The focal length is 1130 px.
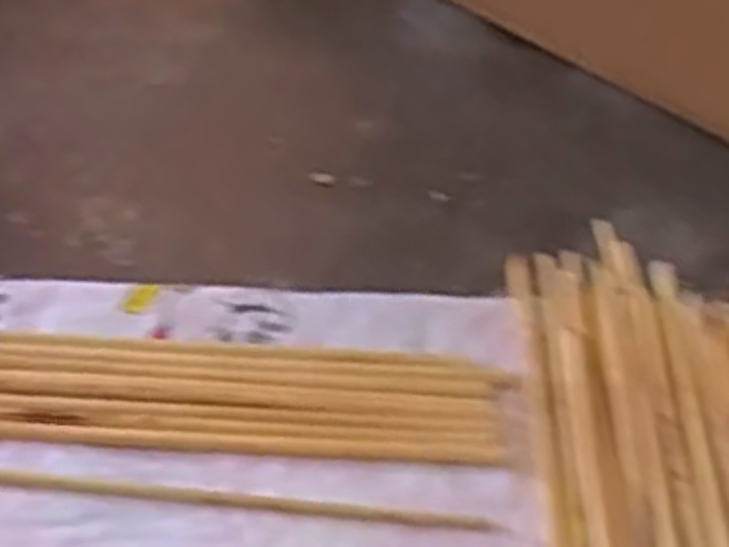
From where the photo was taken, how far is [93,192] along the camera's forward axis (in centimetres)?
126.8

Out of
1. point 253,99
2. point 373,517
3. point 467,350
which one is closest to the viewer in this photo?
point 373,517

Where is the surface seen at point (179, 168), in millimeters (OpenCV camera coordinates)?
(-214, -122, 1300)

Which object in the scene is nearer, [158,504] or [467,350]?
[158,504]

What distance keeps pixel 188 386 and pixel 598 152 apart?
2.545 feet

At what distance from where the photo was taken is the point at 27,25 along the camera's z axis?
1.450 meters

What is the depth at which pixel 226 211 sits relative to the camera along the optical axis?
1253 mm

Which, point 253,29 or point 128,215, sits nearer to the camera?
point 128,215

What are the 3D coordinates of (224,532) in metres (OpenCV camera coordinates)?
(-0.075, 0.140, 0.601)

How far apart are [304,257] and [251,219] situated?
0.078 m

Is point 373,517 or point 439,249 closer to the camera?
point 373,517

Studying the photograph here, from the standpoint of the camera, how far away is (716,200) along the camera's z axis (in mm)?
1253

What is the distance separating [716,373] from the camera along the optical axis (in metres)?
0.658

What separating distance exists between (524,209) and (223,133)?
1.203ft

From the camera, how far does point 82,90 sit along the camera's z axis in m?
1.385

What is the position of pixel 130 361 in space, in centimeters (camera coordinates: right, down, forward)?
(-14.4, 5.4, 68.4)

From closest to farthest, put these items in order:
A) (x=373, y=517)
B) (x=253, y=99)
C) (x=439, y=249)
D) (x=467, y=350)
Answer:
(x=373, y=517)
(x=467, y=350)
(x=439, y=249)
(x=253, y=99)

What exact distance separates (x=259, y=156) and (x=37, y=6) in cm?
39.9

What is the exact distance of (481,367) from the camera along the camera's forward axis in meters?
0.685

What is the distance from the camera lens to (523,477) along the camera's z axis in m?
0.623

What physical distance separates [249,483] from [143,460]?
2.55 inches

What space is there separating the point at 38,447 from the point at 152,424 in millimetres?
67

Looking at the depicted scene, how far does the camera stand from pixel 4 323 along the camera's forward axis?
71.4 cm
